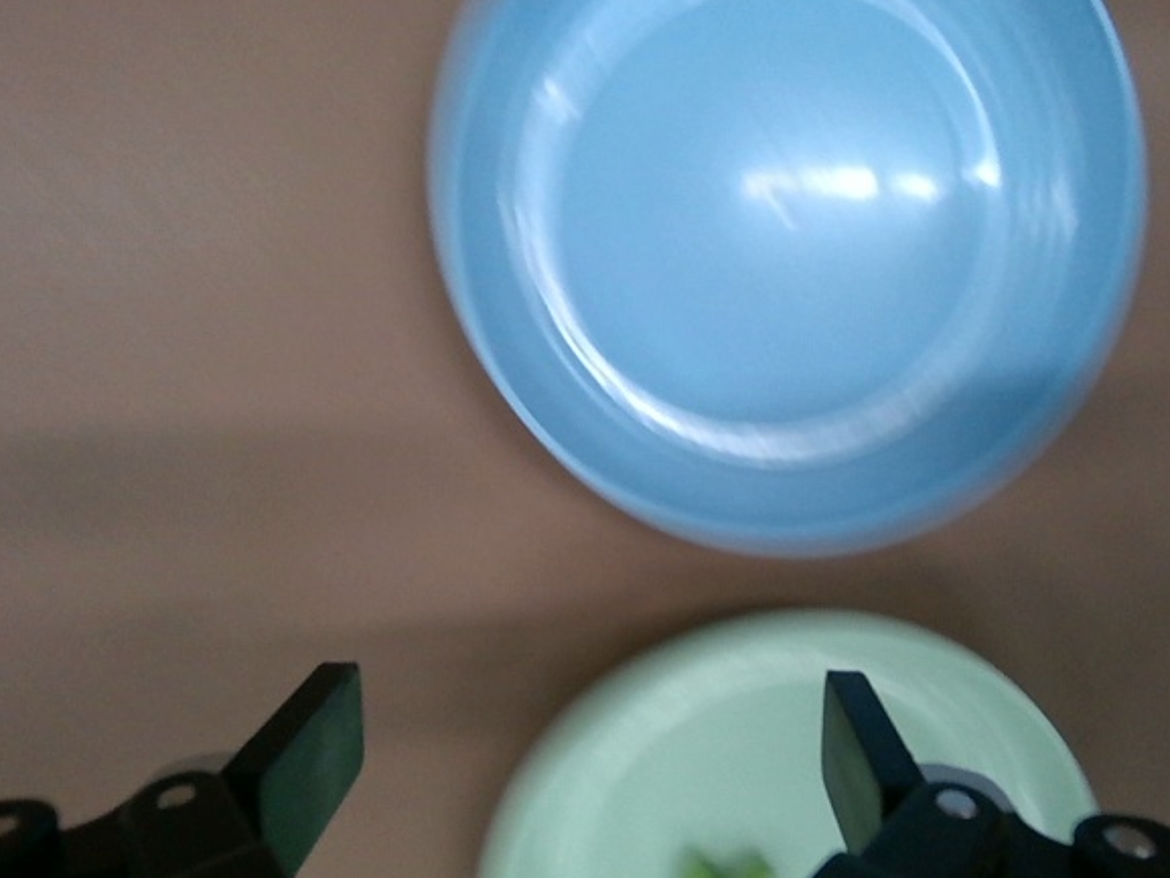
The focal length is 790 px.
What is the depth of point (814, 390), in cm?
24.1
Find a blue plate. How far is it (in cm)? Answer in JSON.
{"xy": [787, 183], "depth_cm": 23.1}
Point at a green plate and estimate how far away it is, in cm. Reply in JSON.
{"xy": [692, 751], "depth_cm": 25.3}
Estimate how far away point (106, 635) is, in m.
0.238
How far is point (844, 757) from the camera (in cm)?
13.3
